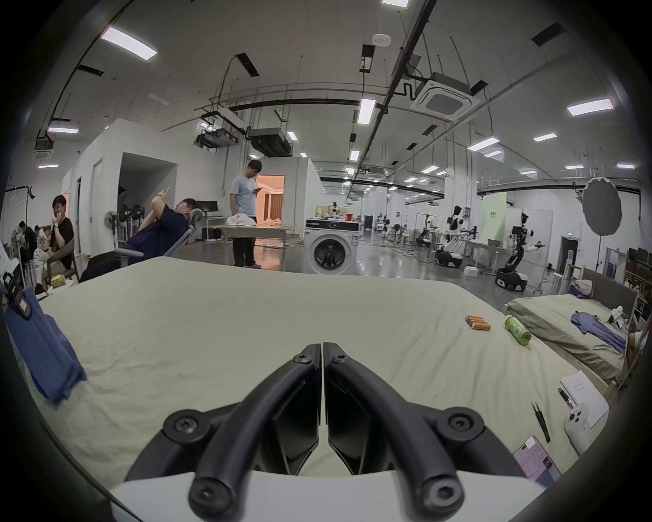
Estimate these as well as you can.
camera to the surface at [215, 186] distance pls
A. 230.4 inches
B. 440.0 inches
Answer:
A. 230.4 inches
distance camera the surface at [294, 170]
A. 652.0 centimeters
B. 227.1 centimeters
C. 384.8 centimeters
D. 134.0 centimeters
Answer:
A. 652.0 centimeters
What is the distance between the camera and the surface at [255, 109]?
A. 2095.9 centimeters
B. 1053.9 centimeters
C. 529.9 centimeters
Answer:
C. 529.9 centimeters
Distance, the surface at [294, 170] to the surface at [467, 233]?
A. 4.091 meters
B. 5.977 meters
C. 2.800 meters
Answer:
B. 5.977 meters
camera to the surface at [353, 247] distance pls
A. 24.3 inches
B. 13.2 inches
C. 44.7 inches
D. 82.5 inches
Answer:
D. 82.5 inches
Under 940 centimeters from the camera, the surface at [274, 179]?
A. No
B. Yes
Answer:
B. Yes
